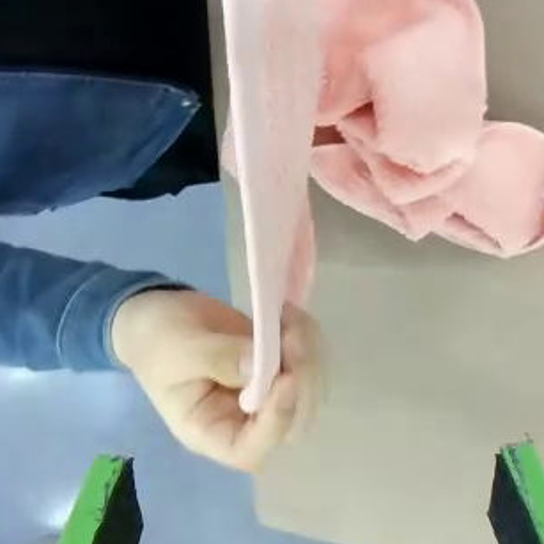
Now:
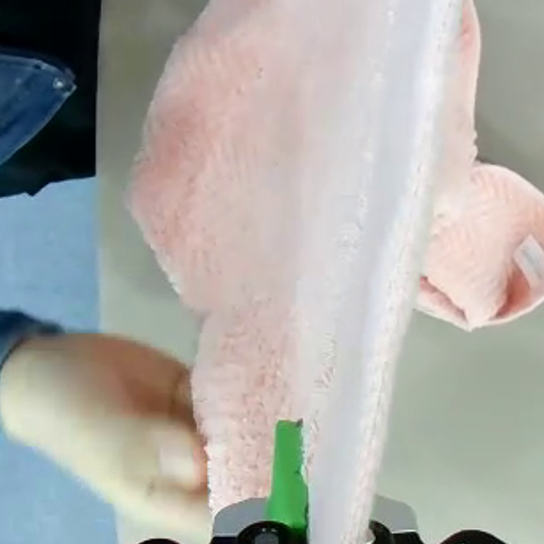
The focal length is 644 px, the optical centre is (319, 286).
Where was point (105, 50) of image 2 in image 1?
[215, 73]
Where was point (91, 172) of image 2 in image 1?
[216, 178]
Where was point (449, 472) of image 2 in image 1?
[513, 390]
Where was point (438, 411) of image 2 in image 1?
[498, 335]
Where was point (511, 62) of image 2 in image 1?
[516, 39]
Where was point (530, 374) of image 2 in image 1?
out of view
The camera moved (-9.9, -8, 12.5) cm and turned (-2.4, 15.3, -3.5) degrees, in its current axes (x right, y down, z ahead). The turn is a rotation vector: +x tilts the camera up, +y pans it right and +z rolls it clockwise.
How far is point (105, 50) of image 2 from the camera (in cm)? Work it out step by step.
Match in image 1: (215, 73)
Lens distortion: too large to triangulate
Estimated depth ≈ 53.2 cm
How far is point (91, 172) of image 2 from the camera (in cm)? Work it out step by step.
Match in image 1: (216, 178)
Lens distortion: too large to triangulate
Estimated depth ≈ 68.0 cm
